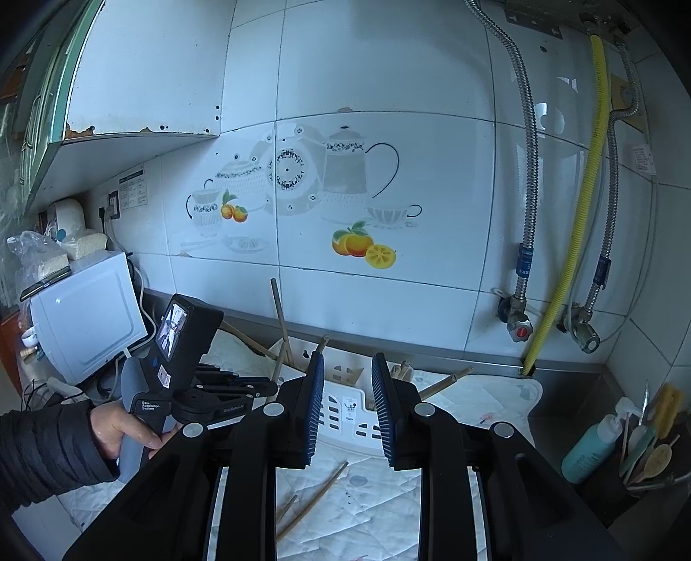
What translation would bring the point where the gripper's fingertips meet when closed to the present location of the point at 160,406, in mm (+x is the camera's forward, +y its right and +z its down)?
(37, -152, 57)

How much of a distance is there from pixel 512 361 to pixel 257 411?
43.7cm

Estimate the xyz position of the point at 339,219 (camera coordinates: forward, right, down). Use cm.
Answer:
(39.1, -0.7, -11.3)

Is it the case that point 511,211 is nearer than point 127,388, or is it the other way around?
point 127,388

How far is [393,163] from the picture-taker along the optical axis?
0.335 m

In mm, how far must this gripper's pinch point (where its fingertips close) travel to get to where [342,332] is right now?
340

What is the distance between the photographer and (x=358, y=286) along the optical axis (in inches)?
16.73

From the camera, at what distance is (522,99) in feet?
0.657

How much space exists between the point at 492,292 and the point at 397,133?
26.9cm

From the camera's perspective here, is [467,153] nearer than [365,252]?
Yes

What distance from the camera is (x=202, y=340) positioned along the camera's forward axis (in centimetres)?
20.1

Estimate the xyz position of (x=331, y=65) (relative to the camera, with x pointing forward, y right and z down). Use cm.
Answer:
(29.4, -2.0, -34.7)

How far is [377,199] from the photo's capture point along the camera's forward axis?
1.189 feet

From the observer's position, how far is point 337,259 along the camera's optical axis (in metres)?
0.418

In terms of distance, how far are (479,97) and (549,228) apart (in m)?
0.210

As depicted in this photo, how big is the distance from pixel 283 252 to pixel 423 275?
0.771ft

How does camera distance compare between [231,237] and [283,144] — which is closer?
[283,144]

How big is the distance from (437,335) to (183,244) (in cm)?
55.4

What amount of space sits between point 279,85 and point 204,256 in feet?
1.210

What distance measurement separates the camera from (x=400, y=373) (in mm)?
334

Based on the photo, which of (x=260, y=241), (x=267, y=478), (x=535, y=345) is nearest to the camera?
(x=267, y=478)

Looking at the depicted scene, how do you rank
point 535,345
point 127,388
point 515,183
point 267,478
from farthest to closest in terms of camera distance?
point 535,345, point 515,183, point 127,388, point 267,478

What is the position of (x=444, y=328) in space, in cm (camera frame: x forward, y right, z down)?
(40.6, 16.1, 5.7)

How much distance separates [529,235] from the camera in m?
0.276

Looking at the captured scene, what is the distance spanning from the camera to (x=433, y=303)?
1.302ft

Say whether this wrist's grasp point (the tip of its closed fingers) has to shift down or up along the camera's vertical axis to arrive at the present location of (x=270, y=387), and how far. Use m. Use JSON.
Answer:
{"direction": "down", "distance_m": 0.077}

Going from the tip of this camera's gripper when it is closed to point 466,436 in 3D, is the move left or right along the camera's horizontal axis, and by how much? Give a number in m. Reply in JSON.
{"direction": "right", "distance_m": 0.039}
